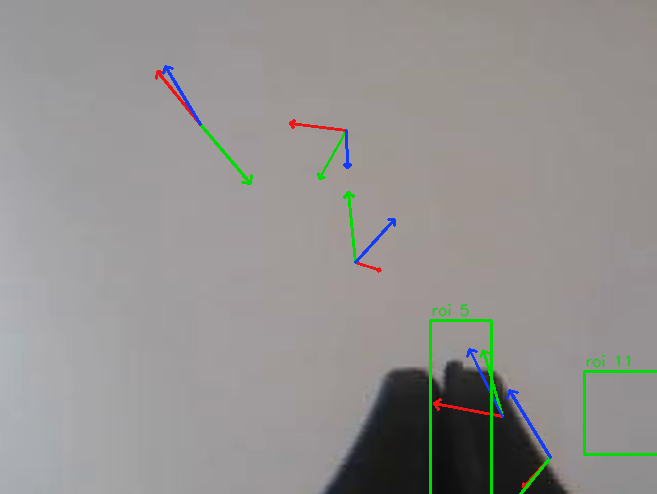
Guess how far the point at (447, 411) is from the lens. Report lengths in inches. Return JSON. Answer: {"answer_in": 4.1}
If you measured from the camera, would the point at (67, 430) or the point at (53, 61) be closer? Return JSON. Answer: {"answer": "point at (67, 430)"}
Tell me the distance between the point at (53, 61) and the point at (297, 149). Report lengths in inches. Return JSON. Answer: {"answer_in": 4.3}
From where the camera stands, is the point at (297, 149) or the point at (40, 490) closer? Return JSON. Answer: {"answer": "point at (40, 490)"}
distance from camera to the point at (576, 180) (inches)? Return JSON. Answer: {"answer_in": 12.5}
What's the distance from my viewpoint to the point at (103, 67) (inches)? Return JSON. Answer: {"answer_in": 15.1}
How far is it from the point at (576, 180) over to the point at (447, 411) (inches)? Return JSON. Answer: {"answer_in": 8.9}
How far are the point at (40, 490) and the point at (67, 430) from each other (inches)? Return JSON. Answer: {"answer_in": 0.7}
